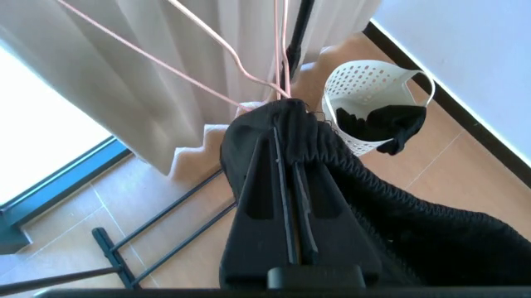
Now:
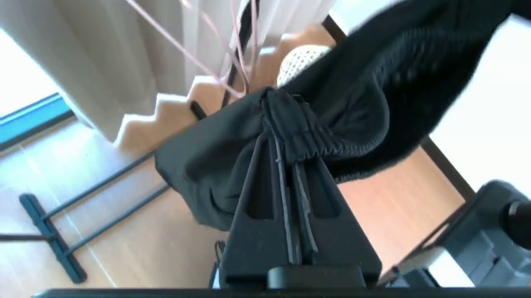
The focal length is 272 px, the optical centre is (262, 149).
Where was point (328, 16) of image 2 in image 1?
[369, 24]
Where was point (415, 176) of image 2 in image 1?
[487, 188]
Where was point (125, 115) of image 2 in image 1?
[176, 148]
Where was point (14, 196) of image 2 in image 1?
[88, 230]
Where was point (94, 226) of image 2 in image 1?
[155, 256]
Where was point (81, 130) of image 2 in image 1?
[139, 165]
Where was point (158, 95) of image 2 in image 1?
[205, 126]
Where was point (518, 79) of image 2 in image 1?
out of view
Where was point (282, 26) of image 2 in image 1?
[321, 39]
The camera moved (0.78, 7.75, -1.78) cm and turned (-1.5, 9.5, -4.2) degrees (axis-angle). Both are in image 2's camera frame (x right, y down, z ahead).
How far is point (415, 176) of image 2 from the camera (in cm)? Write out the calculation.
Same point in image 1: (487, 188)
Lens distortion: small
Corrected for the turn = (487, 188) rotated by (1.5, -9.5, 4.2) degrees = (416, 190)
Disparity in y = 190 - 176 = 14 px
Pixels from centre = 190 - 149 = 41 px
Depth = (focal length * move down - pixels from centre * move ahead) / disparity = (272 * 7.75 - 41 * (-1.78)) / 14 = (2108 - (-72.98)) / 14 = 2180.98 / 14 = 155.8 cm
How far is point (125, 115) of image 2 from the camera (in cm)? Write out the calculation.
Same point in image 1: (176, 148)
Lens distortion: small
Corrected for the turn = (176, 148) rotated by (1.5, -9.5, 4.2) degrees = (124, 132)
Disparity in y = 132 - 115 = 17 px
Pixels from centre = 132 - 149 = -17 px
Depth = (focal length * move down - pixels from centre * move ahead) / disparity = (272 * 7.75 - (-17) * (-1.78)) / 17 = (2108 - 30.26) / 17 = 2077.74 / 17 = 122.2 cm
